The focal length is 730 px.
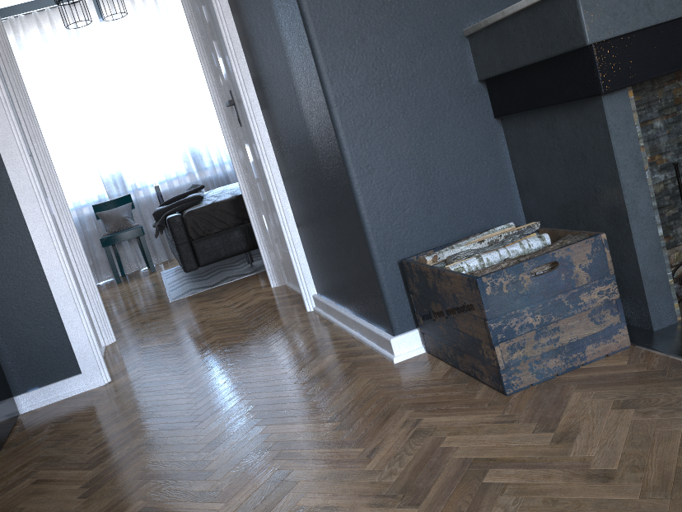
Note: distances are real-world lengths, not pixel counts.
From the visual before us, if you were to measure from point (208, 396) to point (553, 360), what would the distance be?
4.21 feet

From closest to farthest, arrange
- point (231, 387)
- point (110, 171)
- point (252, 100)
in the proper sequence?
point (231, 387) < point (252, 100) < point (110, 171)

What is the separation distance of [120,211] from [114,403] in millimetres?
4733

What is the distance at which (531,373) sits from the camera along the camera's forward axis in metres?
1.92

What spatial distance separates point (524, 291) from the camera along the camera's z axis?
1.89 m

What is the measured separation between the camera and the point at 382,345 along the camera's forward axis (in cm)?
253

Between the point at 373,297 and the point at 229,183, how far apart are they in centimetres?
550

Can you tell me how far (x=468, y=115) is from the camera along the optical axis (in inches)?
96.2

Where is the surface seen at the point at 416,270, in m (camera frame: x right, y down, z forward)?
(0.23, 0.04, 2.26)

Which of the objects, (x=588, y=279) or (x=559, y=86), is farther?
(x=559, y=86)

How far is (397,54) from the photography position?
7.74 ft

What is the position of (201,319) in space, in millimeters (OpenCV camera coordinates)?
(-790, 359, 4097)

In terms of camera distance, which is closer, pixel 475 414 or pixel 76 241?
pixel 475 414

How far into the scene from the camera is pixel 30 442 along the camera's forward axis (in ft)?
8.91

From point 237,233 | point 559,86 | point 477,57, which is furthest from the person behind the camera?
point 237,233

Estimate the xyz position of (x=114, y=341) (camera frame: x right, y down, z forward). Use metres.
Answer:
(-1.32, 0.50, 4.20)

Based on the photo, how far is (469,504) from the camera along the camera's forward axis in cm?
145

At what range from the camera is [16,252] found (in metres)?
3.15

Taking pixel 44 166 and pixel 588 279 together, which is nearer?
pixel 588 279

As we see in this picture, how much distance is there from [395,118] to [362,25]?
0.31 metres

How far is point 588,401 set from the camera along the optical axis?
5.75ft

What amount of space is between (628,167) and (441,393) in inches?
31.0

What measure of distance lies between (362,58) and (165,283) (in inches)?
161
